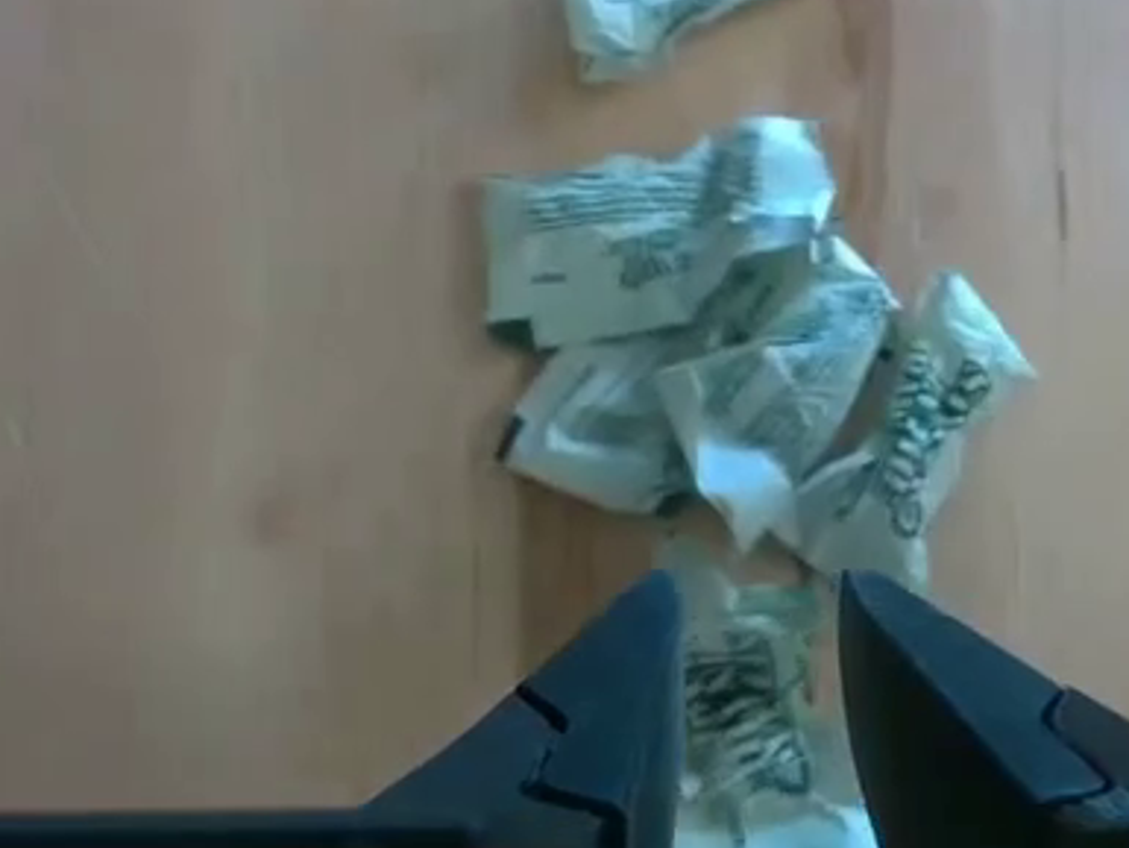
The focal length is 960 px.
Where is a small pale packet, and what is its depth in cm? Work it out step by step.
Position in the image: (869, 497)
Endpoints: (846, 568), (984, 306)
Apparent span = √((984 − 846)² + (568 − 306)²) = 296 px
True span ≈ 4.9 cm
Depth = focal length × true span ÷ apparent span = 960 × 4.9 ÷ 296 = 15.9 cm
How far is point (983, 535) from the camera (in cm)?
16.2
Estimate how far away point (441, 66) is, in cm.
15.2
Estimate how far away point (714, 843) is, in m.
0.134
